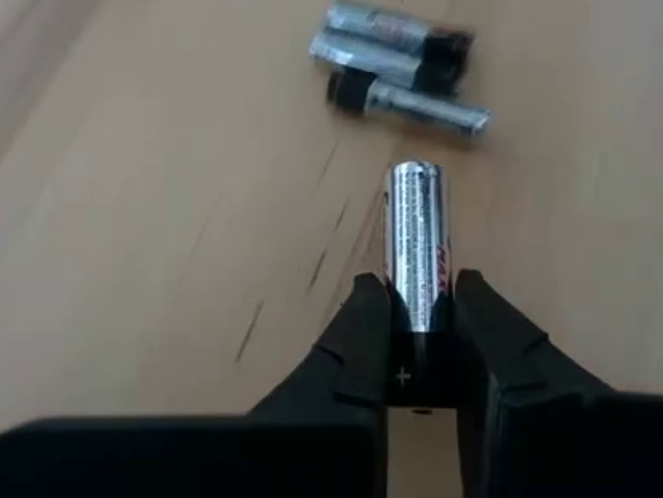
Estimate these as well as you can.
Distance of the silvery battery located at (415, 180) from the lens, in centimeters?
Approx. 10.9 centimeters
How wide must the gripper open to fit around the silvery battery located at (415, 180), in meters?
Approx. 0.013 meters
